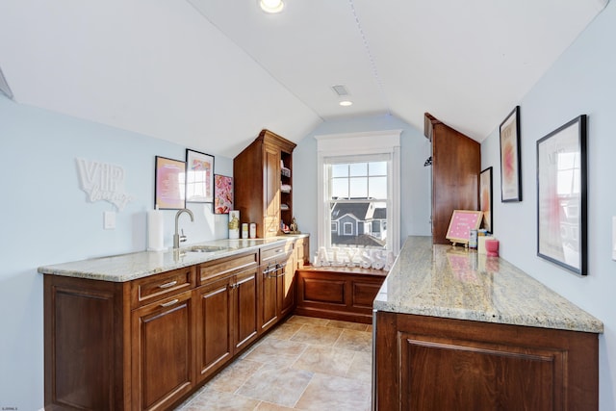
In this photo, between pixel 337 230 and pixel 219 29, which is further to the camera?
pixel 337 230

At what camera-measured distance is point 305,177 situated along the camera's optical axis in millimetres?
4344

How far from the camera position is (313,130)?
4.30m

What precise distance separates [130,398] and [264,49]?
232 centimetres

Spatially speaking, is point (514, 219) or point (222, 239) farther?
point (222, 239)

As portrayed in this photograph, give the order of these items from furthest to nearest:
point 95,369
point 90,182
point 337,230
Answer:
1. point 337,230
2. point 90,182
3. point 95,369

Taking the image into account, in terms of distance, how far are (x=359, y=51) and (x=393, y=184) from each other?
2.01 meters

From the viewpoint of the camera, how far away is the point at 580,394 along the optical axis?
1.02 m

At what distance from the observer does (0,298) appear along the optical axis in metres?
1.69

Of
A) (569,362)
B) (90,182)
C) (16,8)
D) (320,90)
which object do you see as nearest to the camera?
(569,362)

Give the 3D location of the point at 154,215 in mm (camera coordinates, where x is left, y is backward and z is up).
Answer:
(1210, -2506, -76)

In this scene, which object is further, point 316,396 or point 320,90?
point 320,90

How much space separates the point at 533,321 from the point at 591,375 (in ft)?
0.74

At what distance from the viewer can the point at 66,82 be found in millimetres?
1814

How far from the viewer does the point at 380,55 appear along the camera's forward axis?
219 centimetres

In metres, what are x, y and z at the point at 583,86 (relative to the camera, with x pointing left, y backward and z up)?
(-0.95, -1.10, 0.41)

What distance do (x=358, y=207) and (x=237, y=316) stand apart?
7.06 ft

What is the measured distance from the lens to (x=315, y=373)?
2531mm

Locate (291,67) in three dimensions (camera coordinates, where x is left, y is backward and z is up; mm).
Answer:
(139, -2615, 1132)

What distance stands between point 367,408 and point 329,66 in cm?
253

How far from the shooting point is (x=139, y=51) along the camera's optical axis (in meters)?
1.89

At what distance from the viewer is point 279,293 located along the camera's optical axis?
3492 mm

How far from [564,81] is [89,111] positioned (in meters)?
2.54
